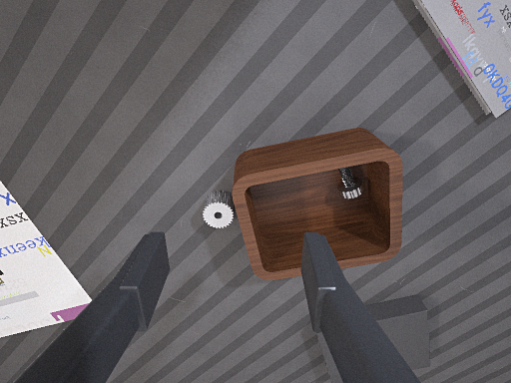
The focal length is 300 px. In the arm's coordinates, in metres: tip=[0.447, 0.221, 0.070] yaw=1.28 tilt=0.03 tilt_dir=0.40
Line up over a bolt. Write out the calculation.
Bolt: at (349, 185)
Spot straight below the gripper: (239, 188)
Error right in the picture ≈ 0.078 m
Error up in the picture ≈ -0.011 m
Picture right, in the arm's axes = (cos(yaw), sin(yaw)) = (cos(1.28), sin(1.28)) = (0.287, 0.958)
Picture up, in the arm's axes = (-sin(yaw), cos(yaw)) = (-0.958, 0.287)
Move = error right × picture right + error up × picture up = 0.078 × (0.287, 0.958) + (-0.011) × (-0.958, 0.287) = (0.033, 0.072) m
Goal = tip + move = (0.447, 0.221) + (0.033, 0.072) = (0.480, 0.293) m
Length of the move = √(0.033² + 0.072²) = 0.079 m
Already lined up (within 0.02 m)? 0.079 ≥ 0.02, so no
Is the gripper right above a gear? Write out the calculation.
Gear: at (219, 208)
Spot straight below the gripper: (239, 188)
Error right in the picture ≈ -0.015 m
Error up in the picture ≈ -0.029 m
Picture right, in the arm's axes = (cos(yaw), sin(yaw)) = (cos(1.28), sin(1.28)) = (0.287, 0.958)
Picture up, in the arm's axes = (-sin(yaw), cos(yaw)) = (-0.958, 0.287)
Move = error right × picture right + error up × picture up = -0.015 × (0.287, 0.958) + (-0.029) × (-0.958, 0.287) = (0.023, -0.023) m
Goal = tip + move = (0.447, 0.221) + (0.023, -0.023) = (0.470, 0.198) m
Length of the move = √(0.023² + (-0.023)²) = 0.033 m
Lined up (within 0.02 m)? 0.033 ≥ 0.02, so no
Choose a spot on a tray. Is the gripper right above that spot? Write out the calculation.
Tray: at (318, 200)
Spot straight below the gripper: (239, 188)
Error right in the picture ≈ 0.062 m
Error up in the picture ≈ -0.032 m
Picture right, in the arm's axes = (cos(yaw), sin(yaw)) = (cos(1.28), sin(1.28)) = (0.287, 0.958)
Picture up, in the arm's axes = (-sin(yaw), cos(yaw)) = (-0.958, 0.287)
Move = error right × picture right + error up × picture up = 0.062 × (0.287, 0.958) + (-0.032) × (-0.958, 0.287) = (0.048, 0.050) m
Goal = tip + move = (0.447, 0.221) + (0.048, 0.050) = (0.495, 0.271) m
Length of the move = √(0.048² + 0.050²) = 0.069 m
Lined up (within 0.02 m)? 0.069 ≥ 0.02, so no
